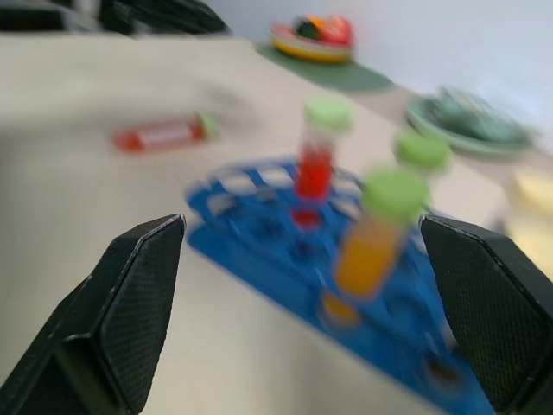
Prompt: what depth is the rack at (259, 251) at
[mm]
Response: ~229 mm

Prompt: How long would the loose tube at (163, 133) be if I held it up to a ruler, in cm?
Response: ~10.6 cm

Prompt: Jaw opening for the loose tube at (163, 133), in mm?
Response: ~32 mm

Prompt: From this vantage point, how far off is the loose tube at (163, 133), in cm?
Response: ~38.0 cm

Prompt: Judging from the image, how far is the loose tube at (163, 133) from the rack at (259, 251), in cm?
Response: ~21.9 cm

